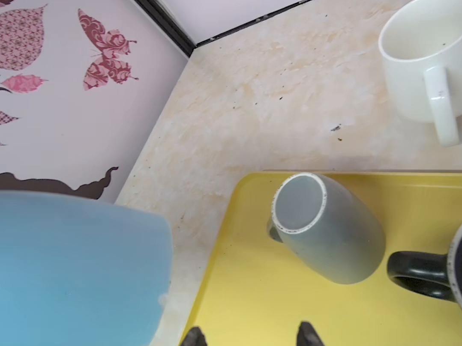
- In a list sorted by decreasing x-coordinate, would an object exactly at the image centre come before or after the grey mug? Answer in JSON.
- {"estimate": "after"}
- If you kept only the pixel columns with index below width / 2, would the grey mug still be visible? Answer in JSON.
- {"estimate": "no"}
